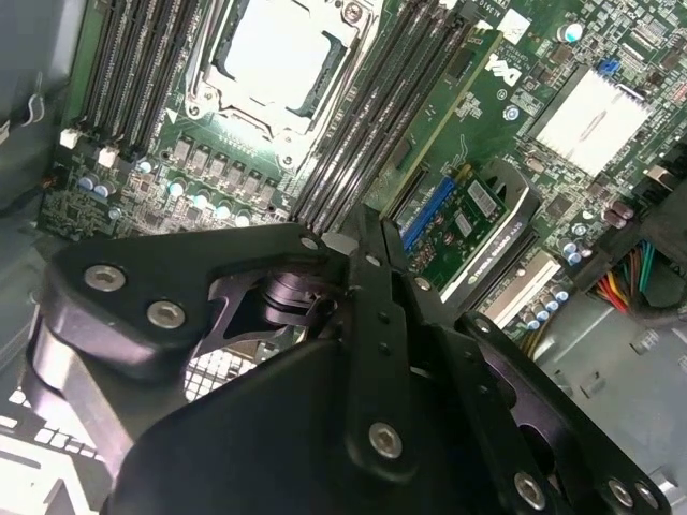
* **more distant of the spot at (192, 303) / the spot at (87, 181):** the spot at (87, 181)
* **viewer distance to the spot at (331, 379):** 8.0 centimeters
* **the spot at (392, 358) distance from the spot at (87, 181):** 22.9 centimeters
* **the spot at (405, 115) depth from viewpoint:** 22.6 centimeters
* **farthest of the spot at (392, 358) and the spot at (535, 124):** the spot at (535, 124)
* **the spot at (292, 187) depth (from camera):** 25.0 centimeters
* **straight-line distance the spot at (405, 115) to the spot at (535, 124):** 7.1 centimeters
